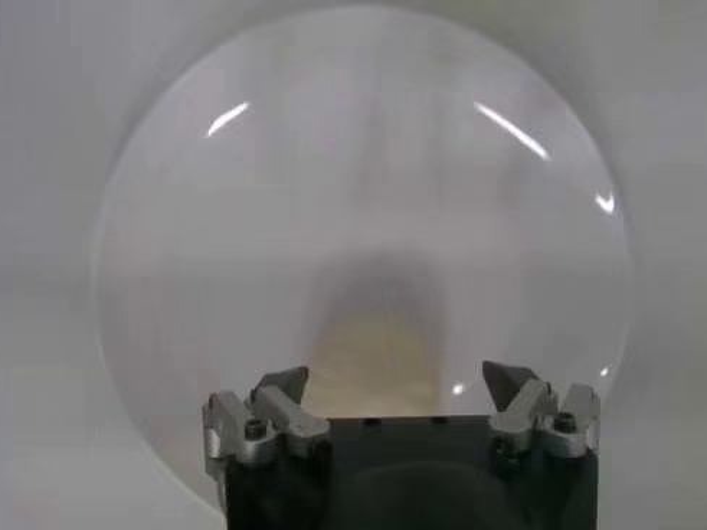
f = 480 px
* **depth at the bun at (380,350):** 29 cm
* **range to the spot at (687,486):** 29 cm
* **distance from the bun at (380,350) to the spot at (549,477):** 17 cm
